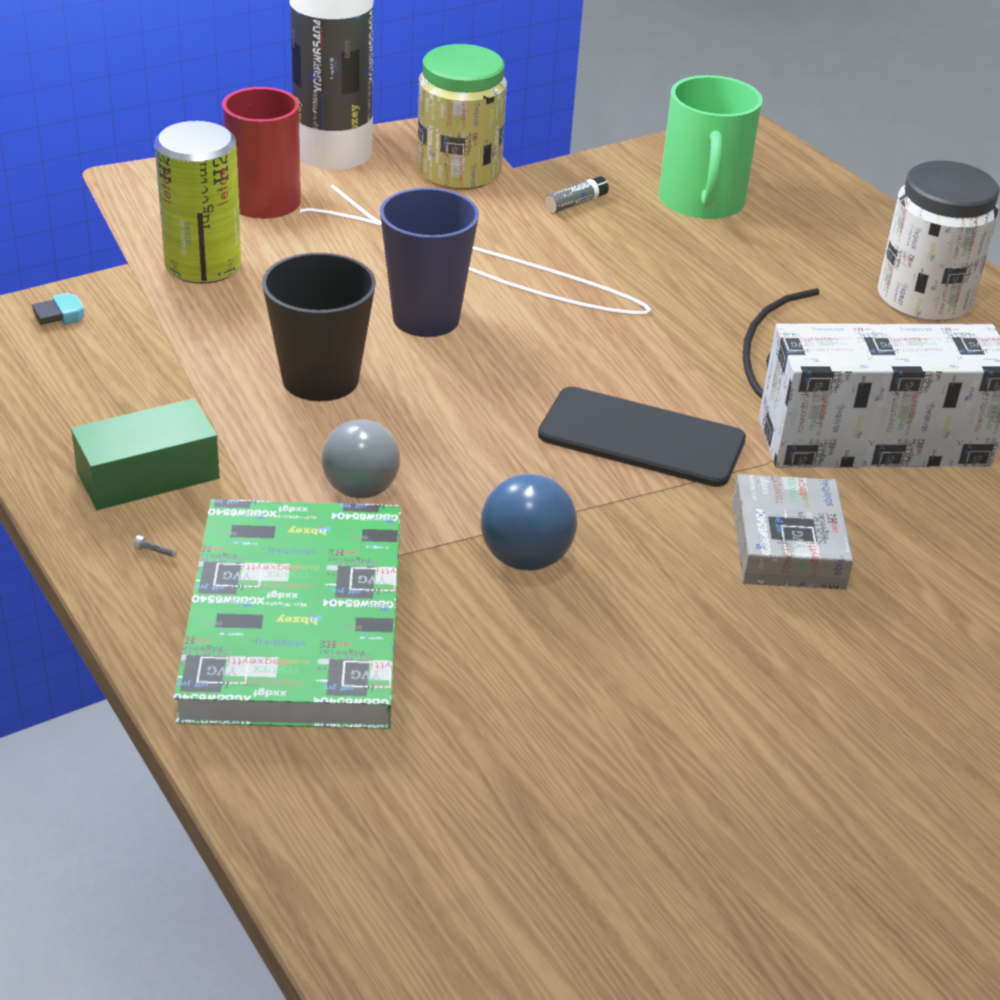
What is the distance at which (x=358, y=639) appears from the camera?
1.079 metres

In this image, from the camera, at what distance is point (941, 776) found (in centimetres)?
104.5

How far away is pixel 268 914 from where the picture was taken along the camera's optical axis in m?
0.938

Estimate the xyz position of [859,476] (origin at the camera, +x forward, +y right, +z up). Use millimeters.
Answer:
(1279, 272, 18)

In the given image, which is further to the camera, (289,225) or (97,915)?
(97,915)

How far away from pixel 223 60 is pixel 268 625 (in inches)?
35.20

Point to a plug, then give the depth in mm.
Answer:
(59, 310), 1377 mm

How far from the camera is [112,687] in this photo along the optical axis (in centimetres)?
106.9

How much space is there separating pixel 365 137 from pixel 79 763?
94.6 cm

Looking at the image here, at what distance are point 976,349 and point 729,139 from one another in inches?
14.57

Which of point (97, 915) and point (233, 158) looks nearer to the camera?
point (233, 158)

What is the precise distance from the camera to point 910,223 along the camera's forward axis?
141.0 centimetres

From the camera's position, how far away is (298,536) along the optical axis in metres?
1.154

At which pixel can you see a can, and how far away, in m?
[199,201], 1.385 m

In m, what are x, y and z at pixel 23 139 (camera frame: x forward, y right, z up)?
(1.709, -0.482, 0.364)

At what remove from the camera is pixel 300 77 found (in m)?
1.562

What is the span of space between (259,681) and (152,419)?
0.265m

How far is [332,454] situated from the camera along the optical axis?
1193 mm

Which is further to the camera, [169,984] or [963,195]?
[169,984]
